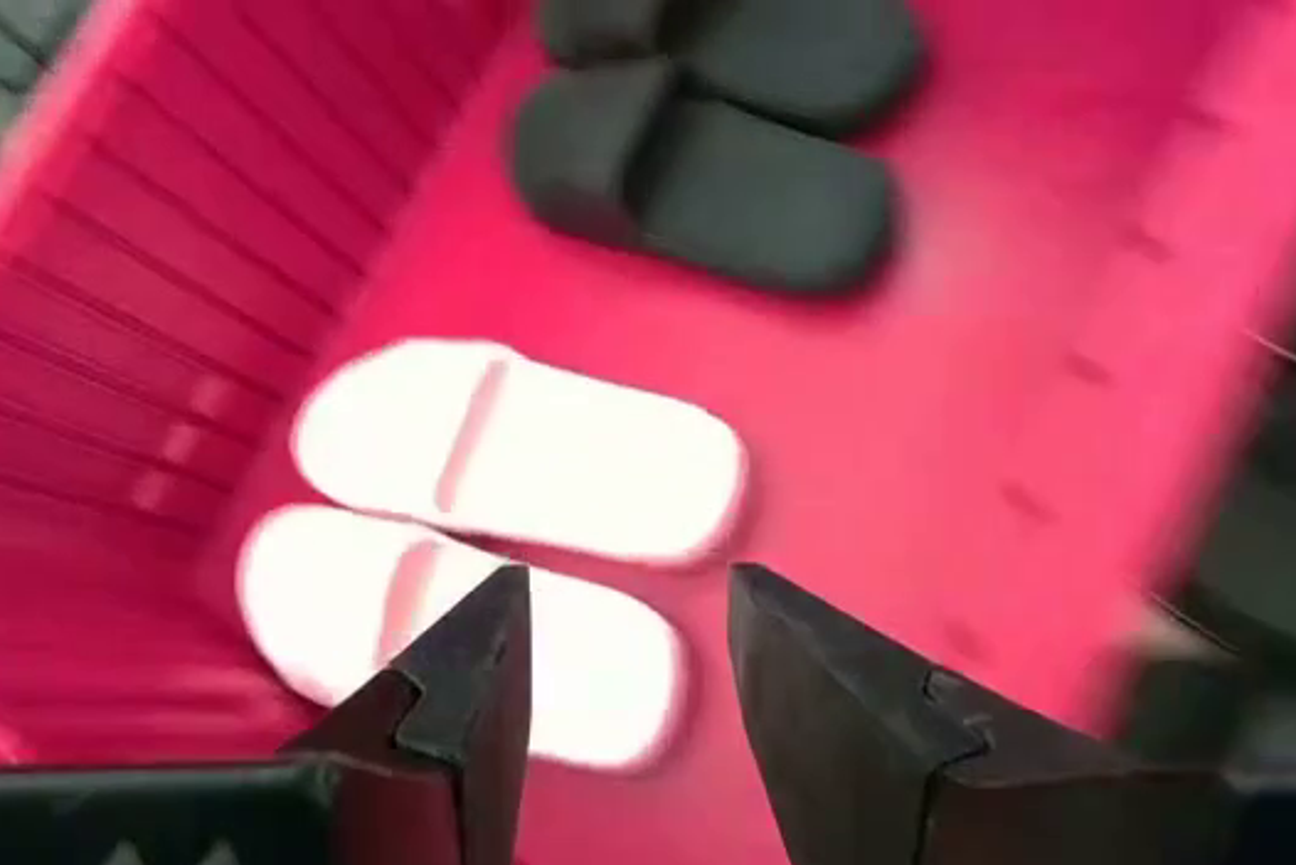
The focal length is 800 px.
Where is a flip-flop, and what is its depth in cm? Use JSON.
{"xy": [464, 439], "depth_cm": 40.7}
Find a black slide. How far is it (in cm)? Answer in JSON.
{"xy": [656, 173], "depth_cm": 42.2}
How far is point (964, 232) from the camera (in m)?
0.377
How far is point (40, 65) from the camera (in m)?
2.373
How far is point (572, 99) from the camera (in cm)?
43.2
